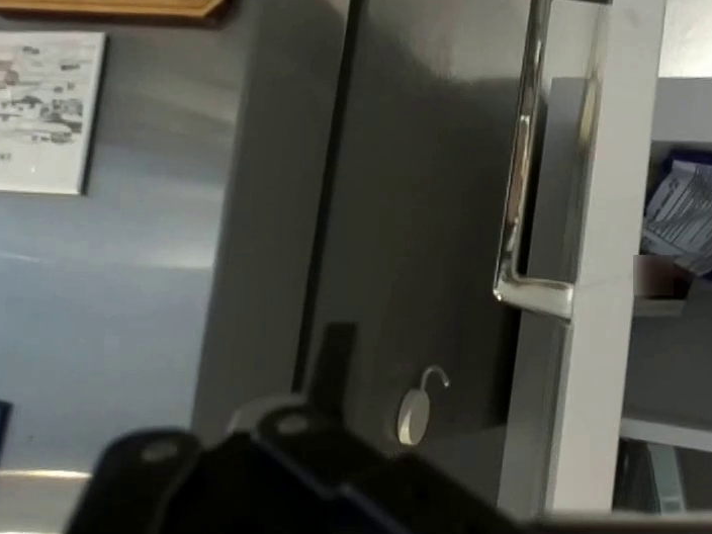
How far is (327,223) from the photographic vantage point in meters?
0.338

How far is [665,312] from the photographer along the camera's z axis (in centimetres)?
75.8

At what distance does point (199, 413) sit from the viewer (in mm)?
258

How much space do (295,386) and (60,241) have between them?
10.9cm

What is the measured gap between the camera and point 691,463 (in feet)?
2.079

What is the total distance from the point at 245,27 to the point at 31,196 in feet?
0.332

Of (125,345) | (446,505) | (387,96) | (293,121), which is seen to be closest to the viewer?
(446,505)

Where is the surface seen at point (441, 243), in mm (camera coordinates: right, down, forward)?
(55, -15, 471)

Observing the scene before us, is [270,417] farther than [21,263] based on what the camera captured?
No

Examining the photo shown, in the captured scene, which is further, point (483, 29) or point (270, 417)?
point (483, 29)

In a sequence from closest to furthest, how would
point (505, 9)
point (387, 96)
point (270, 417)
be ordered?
point (270, 417) < point (387, 96) < point (505, 9)

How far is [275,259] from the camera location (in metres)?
0.298

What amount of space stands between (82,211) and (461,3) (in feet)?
0.966

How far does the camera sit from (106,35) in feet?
0.954

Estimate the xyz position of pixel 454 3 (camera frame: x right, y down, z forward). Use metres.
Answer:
(0.062, -0.165, 0.460)

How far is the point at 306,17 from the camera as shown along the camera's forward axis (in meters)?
0.305

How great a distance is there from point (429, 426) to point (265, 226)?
22.5 cm

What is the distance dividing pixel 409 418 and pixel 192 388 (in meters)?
0.200

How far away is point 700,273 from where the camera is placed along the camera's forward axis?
2.264 ft

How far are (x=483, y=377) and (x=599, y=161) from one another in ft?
1.122

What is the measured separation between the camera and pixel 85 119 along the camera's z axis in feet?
0.939

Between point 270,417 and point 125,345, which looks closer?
point 270,417

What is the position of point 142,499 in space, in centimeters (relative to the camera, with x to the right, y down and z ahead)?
(-2.8, 3.0, 9.9)
